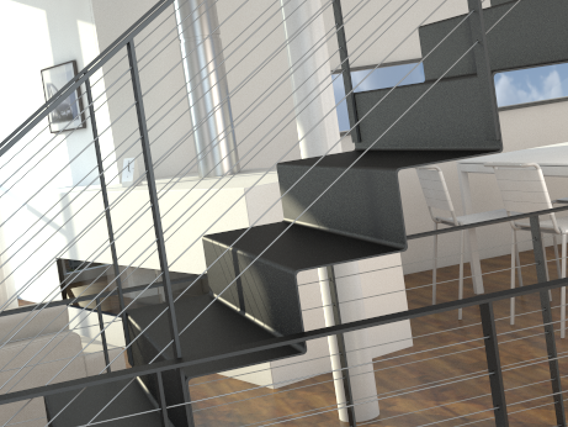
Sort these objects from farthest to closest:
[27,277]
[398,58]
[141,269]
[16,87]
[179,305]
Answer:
1. [27,277]
2. [16,87]
3. [398,58]
4. [141,269]
5. [179,305]

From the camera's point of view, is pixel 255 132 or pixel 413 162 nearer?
pixel 413 162

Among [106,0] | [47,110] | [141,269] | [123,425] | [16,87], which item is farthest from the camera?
[16,87]

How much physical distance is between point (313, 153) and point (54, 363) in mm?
1211

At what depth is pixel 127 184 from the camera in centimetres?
585

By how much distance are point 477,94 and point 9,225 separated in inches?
250

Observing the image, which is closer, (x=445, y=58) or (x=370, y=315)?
(x=445, y=58)

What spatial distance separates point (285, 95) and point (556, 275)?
190 cm

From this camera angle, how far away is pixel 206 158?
5612mm

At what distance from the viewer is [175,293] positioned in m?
5.23

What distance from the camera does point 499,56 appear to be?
2750 millimetres

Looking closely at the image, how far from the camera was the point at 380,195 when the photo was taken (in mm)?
2341

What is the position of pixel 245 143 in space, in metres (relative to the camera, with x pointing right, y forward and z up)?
(-0.23, 6.52, 0.42)

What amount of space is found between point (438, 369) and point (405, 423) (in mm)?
686

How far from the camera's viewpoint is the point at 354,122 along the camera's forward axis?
10.2 feet

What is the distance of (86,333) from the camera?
6308mm

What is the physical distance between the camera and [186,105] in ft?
21.0

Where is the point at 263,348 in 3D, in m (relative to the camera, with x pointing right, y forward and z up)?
(-0.04, 2.11, -0.26)

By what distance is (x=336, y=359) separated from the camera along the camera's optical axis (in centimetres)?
395

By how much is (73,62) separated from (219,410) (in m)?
2.94

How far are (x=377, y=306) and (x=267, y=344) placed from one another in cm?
278

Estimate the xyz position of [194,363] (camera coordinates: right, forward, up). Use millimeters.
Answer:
(-169, 2076, -281)

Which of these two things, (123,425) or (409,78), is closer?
(123,425)
